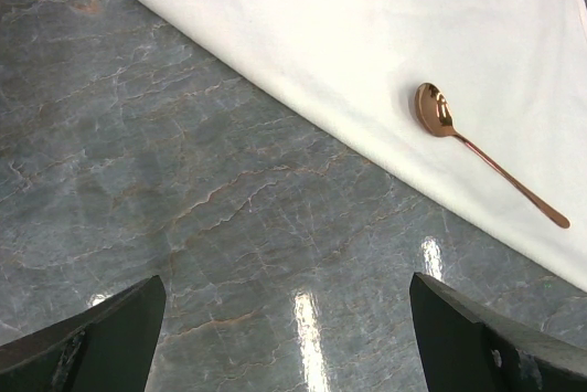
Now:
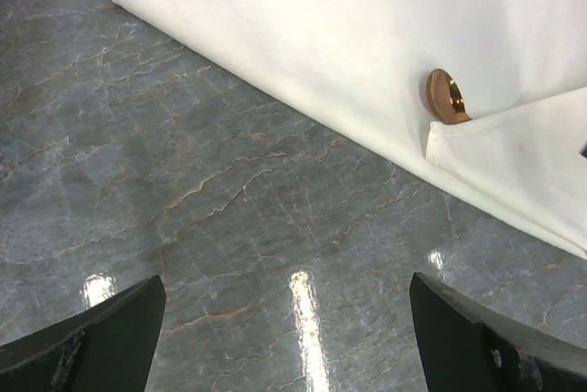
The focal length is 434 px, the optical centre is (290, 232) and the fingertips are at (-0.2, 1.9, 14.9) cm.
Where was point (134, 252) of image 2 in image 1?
[143, 259]
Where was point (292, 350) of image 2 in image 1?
[295, 356]
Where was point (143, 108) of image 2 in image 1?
[155, 124]
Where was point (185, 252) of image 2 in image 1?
[193, 260]
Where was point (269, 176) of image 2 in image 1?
[273, 188]
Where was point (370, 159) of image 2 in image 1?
[369, 173]
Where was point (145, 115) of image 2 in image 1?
[156, 130]
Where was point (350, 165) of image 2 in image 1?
[350, 178]
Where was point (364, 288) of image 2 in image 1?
[365, 297]
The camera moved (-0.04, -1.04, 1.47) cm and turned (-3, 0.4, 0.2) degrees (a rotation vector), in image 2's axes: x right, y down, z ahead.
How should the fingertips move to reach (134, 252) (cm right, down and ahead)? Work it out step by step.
In image 1: (143, 259)
Lens distortion: small
With the camera's turn undone = (143, 259) rotated by (3, -0.4, -0.2) degrees = (140, 237)
Shift in y = 237 - 252 = -15 px
Pixels from centre = 237 - 232 = 5 px
Depth = (focal length × move down - pixels from centre × move ahead) / shift = (434 × (-1.04) - 5 × 1.47) / (-15) = (-451.36 - 7.35) / (-15) = -458.71 / (-15) = 30.6 cm
Right of the camera = (x - centre x) × depth / focal length = (134 - 290) × 30.6 / 434 = -11.0 cm
Down from the camera = (y - centre y) × depth / focal length = (252 - 232) × 30.6 / 434 = 1.4 cm
Offset = (right, down, depth) - fingertips = (-11.0, 1.4, 30.6) - (-0.2, 1.9, 14.9) = (-10.8, -0.5, 15.7) cm
If I closed now, would that point be between the fingertips? no
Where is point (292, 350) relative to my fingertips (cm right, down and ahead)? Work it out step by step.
In image 1: (295, 356)
Lens distortion: small
With the camera's turn undone = (295, 356) rotated by (3, -0.4, -0.2) degrees = (292, 332)
Shift in y = 332 - 350 = -18 px
Pixels from centre = 332 - 232 = 100 px
Depth = (focal length × move down - pixels from centre × move ahead) / shift = (434 × (-1.04) - 100 × 1.47) / (-18) = (-451.36 - 147) / (-18) = -598.36 / (-18) = 33.2 cm
Right of the camera = (x - centre x) × depth / focal length = (292 - 290) × 33.2 / 434 = 0.2 cm
Down from the camera = (y - centre y) × depth / focal length = (350 - 232) × 33.2 / 434 = 9.0 cm
Offset = (right, down, depth) - fingertips = (0.2, 9.0, 33.2) - (-0.2, 1.9, 14.9) = (0.4, 7.1, 18.3) cm
If I closed now, would that point be between the fingertips? no
